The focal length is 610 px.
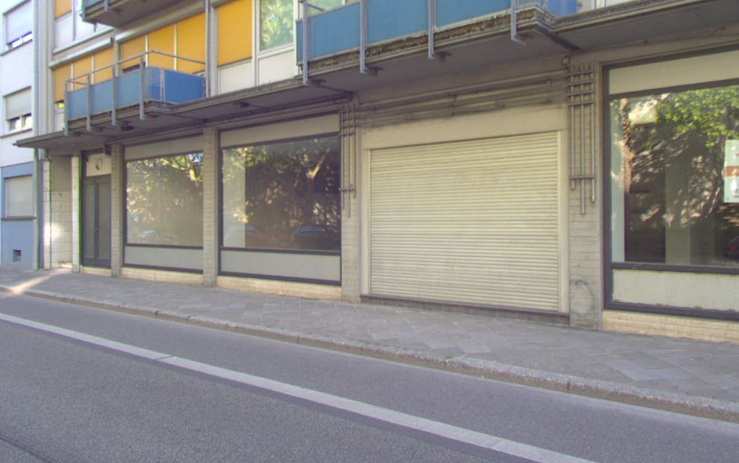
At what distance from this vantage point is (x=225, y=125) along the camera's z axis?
1256 centimetres

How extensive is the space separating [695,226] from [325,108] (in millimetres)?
7545

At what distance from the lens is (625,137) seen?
846cm

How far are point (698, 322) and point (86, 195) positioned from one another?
15.1 metres

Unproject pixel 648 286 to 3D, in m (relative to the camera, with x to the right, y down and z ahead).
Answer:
(3.43, 0.64, 7.75)

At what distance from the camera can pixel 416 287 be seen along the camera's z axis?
9.86 meters

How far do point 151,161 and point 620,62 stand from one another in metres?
11.4

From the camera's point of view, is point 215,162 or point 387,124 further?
point 215,162

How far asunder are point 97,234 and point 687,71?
562 inches

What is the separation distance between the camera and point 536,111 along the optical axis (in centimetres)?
855

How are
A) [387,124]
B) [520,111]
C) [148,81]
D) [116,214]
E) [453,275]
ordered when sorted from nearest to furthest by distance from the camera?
[520,111]
[453,275]
[387,124]
[148,81]
[116,214]

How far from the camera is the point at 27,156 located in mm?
18752

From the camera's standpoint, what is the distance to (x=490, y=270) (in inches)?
357

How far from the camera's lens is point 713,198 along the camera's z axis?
14089mm

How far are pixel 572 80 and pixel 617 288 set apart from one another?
269 centimetres

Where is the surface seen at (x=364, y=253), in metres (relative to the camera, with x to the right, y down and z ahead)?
(-0.10, 0.37, 10.46)

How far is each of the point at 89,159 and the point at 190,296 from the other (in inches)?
285

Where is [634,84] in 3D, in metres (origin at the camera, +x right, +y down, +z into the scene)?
(3.30, -1.79, 7.77)

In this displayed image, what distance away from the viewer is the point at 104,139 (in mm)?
15501

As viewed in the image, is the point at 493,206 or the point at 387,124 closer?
the point at 493,206

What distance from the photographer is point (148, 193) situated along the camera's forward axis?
16.0 metres

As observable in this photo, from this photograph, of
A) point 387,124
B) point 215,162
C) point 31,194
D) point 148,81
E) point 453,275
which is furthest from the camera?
point 31,194

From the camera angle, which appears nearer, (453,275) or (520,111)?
(520,111)
